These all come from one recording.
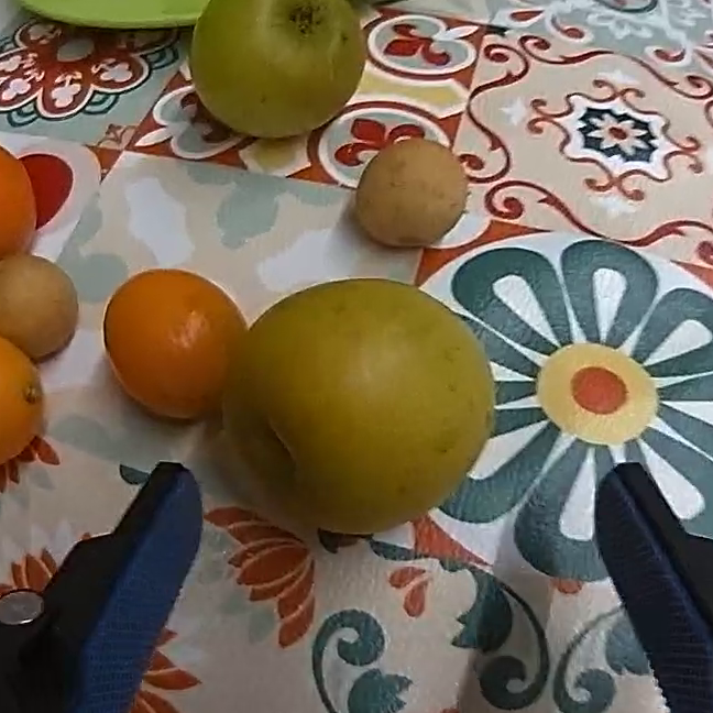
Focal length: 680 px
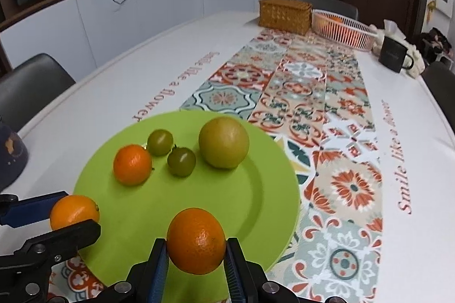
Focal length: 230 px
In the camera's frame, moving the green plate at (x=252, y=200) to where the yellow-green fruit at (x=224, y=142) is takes 26 millimetres left, 52 millimetres up and 3 millimetres back.
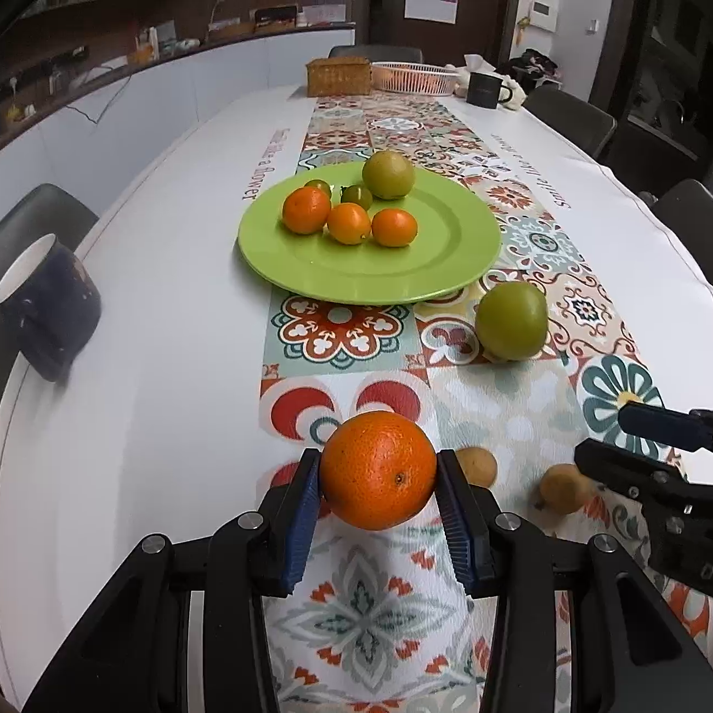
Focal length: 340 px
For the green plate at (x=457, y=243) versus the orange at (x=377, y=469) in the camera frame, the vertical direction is up.
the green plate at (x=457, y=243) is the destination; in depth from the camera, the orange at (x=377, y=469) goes farther
